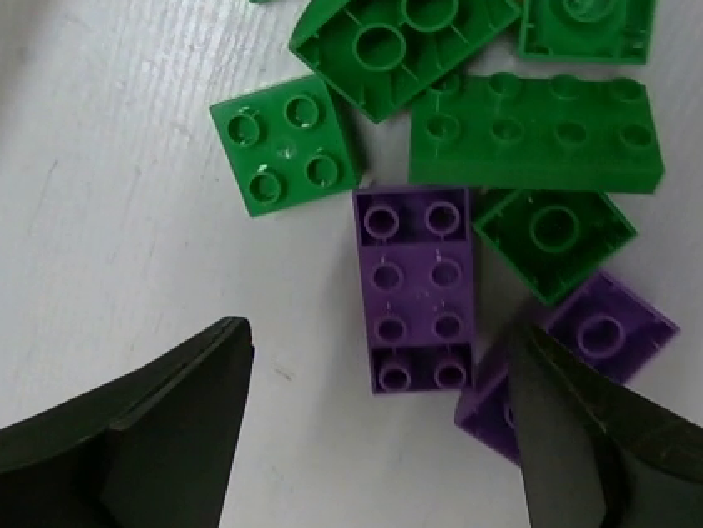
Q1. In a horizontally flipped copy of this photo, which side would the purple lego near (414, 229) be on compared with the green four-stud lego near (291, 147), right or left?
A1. Left.

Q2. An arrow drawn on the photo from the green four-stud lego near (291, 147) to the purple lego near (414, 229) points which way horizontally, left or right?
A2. Right.

